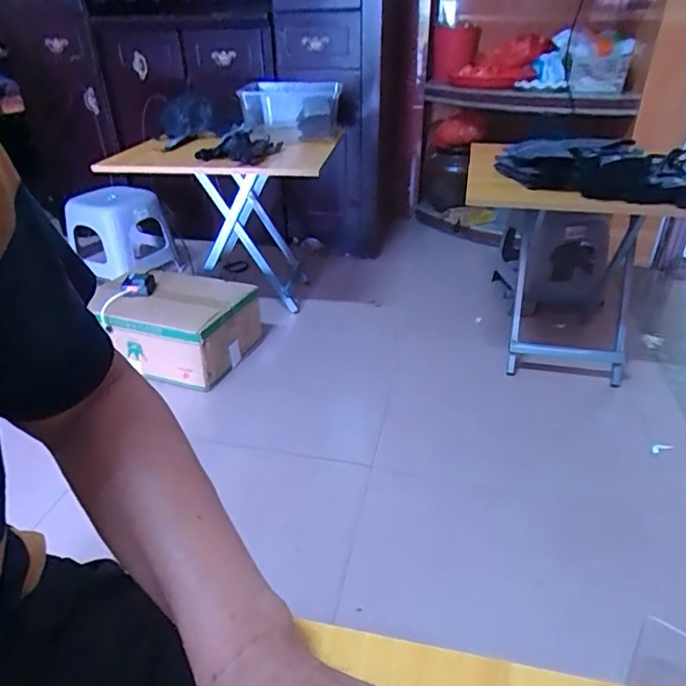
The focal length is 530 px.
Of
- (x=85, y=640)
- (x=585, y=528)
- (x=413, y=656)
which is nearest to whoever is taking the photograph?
(x=413, y=656)

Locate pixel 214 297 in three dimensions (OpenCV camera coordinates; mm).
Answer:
(-342, -120, 1426)

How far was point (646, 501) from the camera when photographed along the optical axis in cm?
110.7

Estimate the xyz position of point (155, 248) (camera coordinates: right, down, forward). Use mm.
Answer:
(-700, -353, 2002)

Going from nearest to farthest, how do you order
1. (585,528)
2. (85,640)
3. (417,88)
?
(85,640) → (585,528) → (417,88)

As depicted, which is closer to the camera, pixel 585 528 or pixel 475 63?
pixel 585 528

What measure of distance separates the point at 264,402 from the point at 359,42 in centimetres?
112.3

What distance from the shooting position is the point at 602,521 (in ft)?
3.661

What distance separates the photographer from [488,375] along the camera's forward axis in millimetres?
1501

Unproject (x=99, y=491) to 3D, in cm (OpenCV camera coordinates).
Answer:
(-16.2, 9.9, 35.6)

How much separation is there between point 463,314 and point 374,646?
1.509 meters

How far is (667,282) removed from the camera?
2.039 metres

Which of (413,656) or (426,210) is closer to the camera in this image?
(413,656)

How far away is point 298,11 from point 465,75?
70.8 cm

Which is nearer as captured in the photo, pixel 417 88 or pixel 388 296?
pixel 388 296

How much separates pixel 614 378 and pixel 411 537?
0.677 m

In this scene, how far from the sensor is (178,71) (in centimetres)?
181.1

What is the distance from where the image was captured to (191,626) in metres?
0.283

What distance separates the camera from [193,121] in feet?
5.324

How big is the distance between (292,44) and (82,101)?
0.805 metres

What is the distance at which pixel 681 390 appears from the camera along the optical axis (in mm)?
1376

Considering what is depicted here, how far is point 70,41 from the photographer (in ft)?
6.032

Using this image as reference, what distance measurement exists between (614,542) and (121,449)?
106.5 cm
